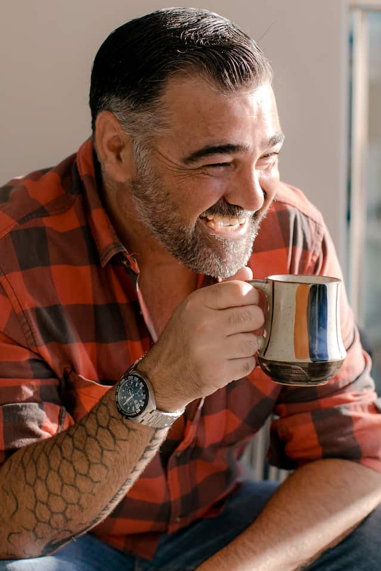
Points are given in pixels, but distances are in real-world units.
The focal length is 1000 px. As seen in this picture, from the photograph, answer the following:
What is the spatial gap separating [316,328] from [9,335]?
1.33 feet

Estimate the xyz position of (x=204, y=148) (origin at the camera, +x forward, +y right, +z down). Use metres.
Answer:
(1.24, 0.02, -0.17)

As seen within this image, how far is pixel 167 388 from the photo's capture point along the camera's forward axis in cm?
115

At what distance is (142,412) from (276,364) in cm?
17

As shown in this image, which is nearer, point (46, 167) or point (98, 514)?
point (98, 514)

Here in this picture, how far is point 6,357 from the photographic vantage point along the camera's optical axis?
1.25 meters

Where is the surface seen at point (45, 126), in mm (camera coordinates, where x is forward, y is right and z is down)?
(1908, -282, -309)

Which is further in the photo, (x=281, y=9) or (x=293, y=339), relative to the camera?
(x=281, y=9)

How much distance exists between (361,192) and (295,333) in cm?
99

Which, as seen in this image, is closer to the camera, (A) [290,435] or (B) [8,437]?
(B) [8,437]

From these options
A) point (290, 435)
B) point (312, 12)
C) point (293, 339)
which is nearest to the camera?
point (293, 339)

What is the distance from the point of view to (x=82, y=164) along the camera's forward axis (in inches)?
55.9

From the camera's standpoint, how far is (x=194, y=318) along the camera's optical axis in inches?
44.4

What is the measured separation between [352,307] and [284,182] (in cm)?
31

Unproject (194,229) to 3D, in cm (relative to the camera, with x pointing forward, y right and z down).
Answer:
(128, 1, -7)

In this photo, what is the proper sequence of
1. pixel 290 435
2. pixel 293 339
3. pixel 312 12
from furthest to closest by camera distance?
pixel 312 12 > pixel 290 435 > pixel 293 339

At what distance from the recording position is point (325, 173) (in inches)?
74.8

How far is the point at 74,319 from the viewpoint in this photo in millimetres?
1333

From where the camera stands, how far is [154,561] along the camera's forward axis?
1.44m

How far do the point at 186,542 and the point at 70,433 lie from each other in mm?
358

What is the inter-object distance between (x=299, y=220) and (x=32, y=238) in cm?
40

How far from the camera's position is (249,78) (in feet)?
4.10

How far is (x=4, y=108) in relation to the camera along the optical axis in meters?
1.91
